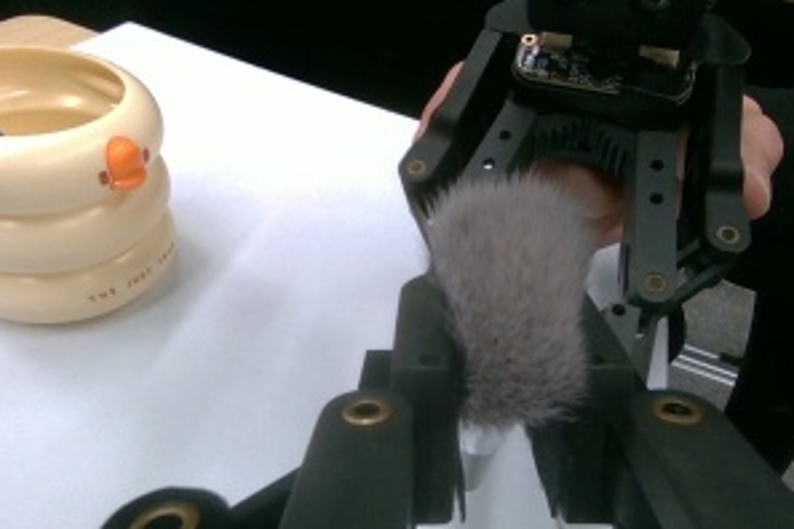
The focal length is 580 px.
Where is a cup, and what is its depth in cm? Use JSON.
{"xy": [38, 199], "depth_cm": 22.0}
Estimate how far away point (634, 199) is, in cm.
14.4
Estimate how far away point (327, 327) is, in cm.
30.6
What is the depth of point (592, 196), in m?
0.196
